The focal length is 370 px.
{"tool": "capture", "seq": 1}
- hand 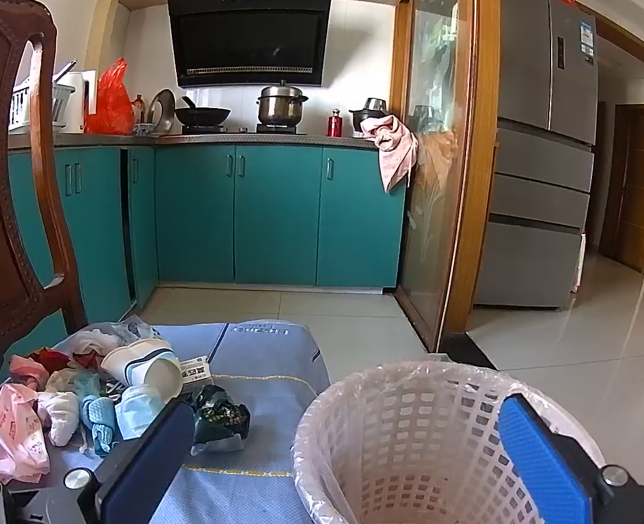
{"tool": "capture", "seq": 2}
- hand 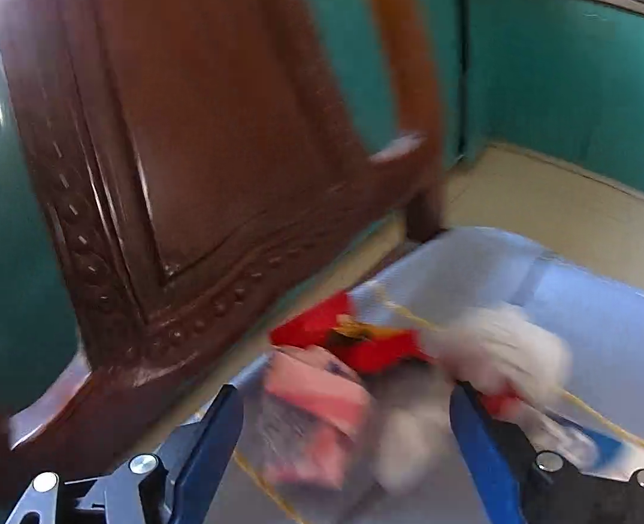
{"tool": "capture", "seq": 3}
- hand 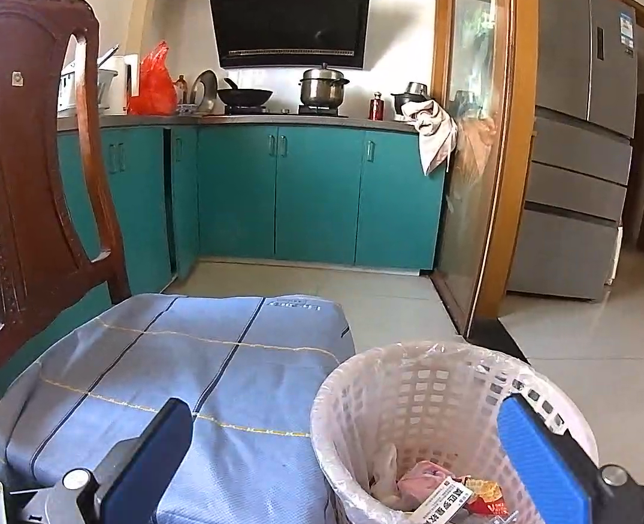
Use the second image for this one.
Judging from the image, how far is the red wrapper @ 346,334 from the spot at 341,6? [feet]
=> 2.2 ft
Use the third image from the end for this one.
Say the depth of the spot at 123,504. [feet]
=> 0.2 ft
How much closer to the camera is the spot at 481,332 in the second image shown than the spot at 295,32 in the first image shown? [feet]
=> 5.3 ft
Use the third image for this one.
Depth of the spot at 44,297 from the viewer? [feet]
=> 1.3 ft
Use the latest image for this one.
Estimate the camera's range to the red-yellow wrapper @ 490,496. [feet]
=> 1.1 ft
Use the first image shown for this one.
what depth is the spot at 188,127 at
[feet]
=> 6.0 ft
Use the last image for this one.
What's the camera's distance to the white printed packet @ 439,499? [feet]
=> 1.1 ft
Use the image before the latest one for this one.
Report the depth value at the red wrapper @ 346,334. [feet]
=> 0.7 ft
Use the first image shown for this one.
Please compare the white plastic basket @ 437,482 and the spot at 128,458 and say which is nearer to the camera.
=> the spot at 128,458
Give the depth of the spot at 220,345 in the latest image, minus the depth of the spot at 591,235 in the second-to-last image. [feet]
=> -1.5 ft
